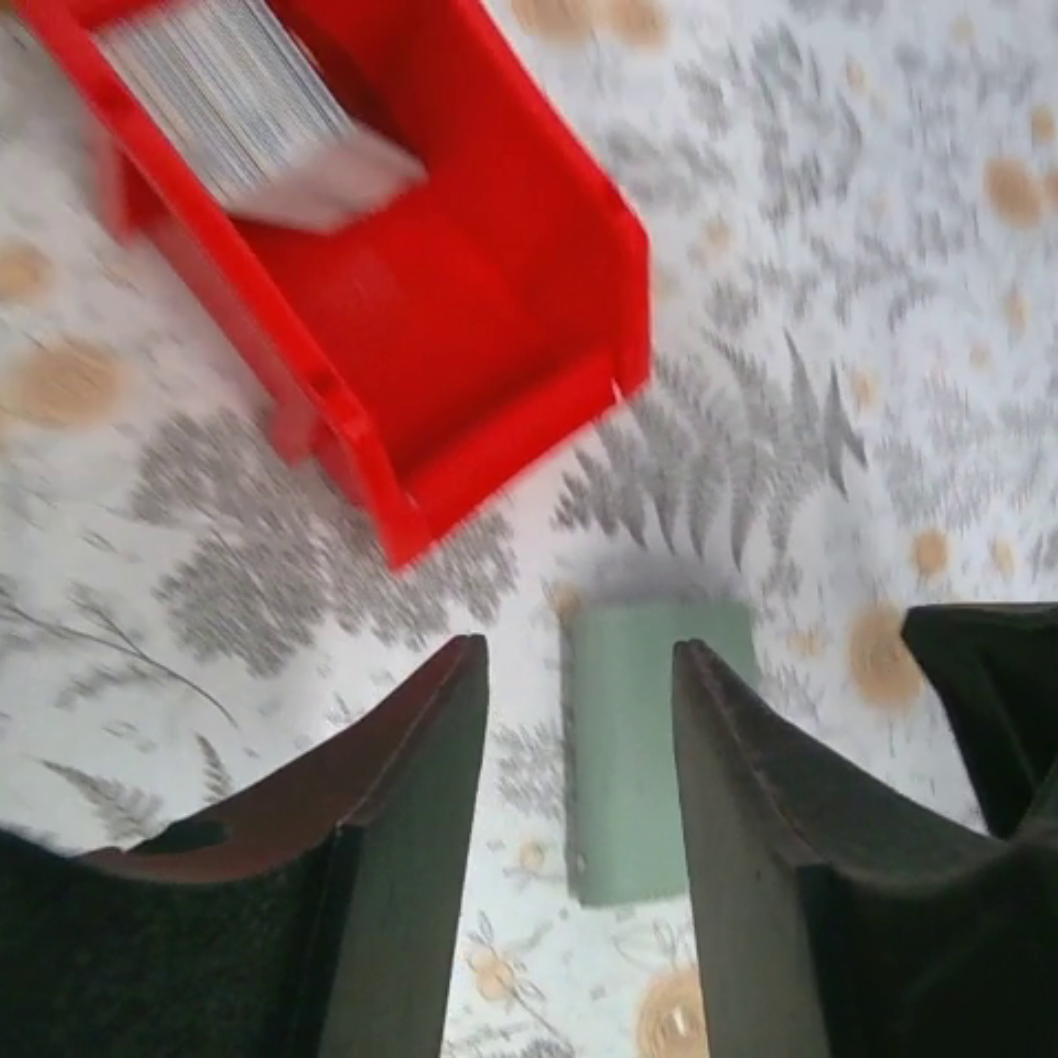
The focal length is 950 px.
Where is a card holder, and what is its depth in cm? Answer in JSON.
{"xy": [638, 750], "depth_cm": 35.8}
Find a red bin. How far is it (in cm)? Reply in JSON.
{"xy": [428, 331], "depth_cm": 34.8}
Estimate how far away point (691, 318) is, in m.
0.401
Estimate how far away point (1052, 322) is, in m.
0.494
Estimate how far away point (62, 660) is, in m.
0.286
